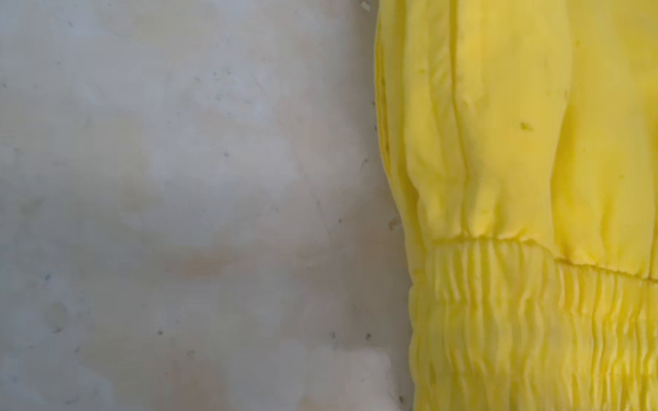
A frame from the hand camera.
Tell me the distance between the camera and the gathered waistband seen at (x=590, y=361). [mm] Answer: 145 mm
Compared with the surface at (x=519, y=271), is the surface at (x=315, y=259) farther from the camera? Answer yes or no. Answer: yes
From the camera, how far is the surface at (x=294, y=61) (mm)? Answer: 178 mm
The gathered waistband seen at (x=590, y=361) is how far from the surface at (x=423, y=338) (mm)? Answer: 59 mm
How far off is the surface at (x=36, y=328) from whoever took this picture (mm)? Answer: 150 mm
please estimate depth for the surface at (x=609, y=409)
[mm] Answer: 142 mm
What's the range from the camera to the surface at (x=423, y=338) (mm)? Answer: 140 mm
